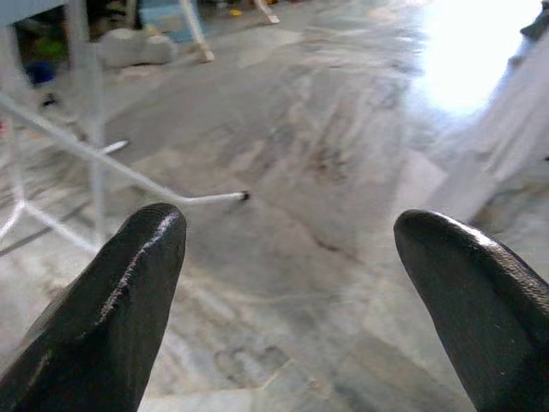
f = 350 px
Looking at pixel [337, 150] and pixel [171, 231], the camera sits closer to pixel [171, 231].
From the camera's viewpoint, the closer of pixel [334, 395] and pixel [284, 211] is pixel [334, 395].
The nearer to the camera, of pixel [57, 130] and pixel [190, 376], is pixel [57, 130].
